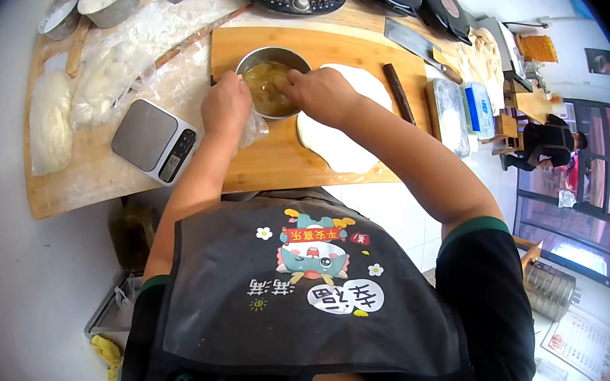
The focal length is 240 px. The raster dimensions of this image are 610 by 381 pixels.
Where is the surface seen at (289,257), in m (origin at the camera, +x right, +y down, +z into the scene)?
(-0.016, 0.071, 0.244)

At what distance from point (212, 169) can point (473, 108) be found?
82.6cm

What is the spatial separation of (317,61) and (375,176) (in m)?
0.312

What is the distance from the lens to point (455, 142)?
61.8 centimetres

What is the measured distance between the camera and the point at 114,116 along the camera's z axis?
36.2 centimetres

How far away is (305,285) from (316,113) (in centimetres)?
23.3

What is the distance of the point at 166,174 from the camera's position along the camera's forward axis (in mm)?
421

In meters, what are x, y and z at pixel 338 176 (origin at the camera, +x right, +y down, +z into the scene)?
(0.077, -0.034, 0.544)

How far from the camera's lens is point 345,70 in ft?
1.696

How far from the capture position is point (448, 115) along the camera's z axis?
23.59 inches

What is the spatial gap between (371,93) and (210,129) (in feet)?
1.291

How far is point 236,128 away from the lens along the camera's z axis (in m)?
0.347

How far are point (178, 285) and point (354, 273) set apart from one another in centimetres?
17.4

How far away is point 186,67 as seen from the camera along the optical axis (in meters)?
0.420

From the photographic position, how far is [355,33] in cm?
53.3

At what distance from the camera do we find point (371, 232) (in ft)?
0.917

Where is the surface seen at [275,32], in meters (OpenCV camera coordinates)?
(-0.061, -0.377, 0.467)
